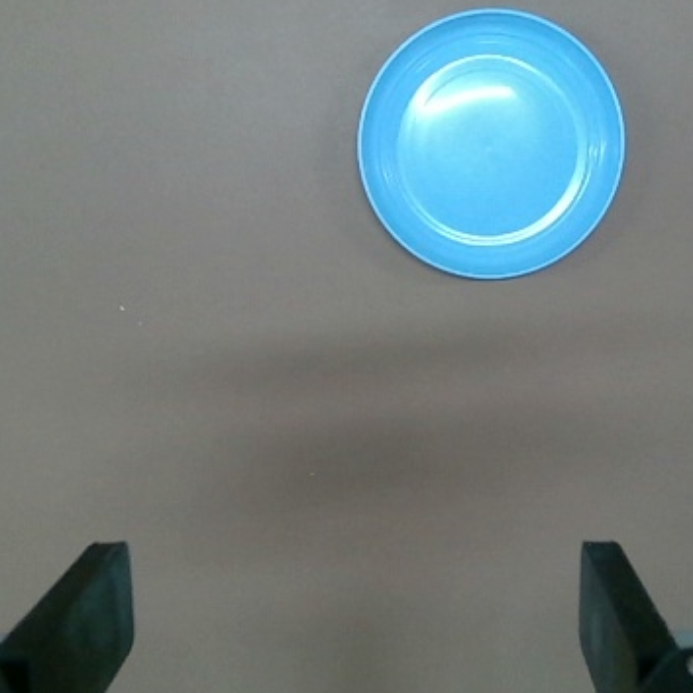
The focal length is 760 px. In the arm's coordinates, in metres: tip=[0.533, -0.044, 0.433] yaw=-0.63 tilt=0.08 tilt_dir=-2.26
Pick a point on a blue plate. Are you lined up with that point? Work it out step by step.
Blue plate: pixel (489, 140)
Spot straight below the gripper: (395, 259)
Offset right in the image ≈ 0.074 m
Offset up in the image ≈ 0.091 m
Image right, in the arm's axes = (cos(yaw), sin(yaw)) = (cos(-0.63), sin(-0.63)) = (0.808, -0.589)
Image up, in the arm's axes = (-sin(yaw), cos(yaw)) = (0.589, 0.808)
Move = offset right × image right + offset up × image up = 0.074 × (0.808, -0.589) + 0.091 × (0.589, 0.808) = (0.113, 0.030) m
New position = tip + move = (0.533, -0.044) + (0.113, 0.030) = (0.646, -0.014) m
Distance to move = √(0.113² + 0.030²) = 0.117 m
Lined up (within 0.02 m)? 0.117 ≥ 0.02, so no
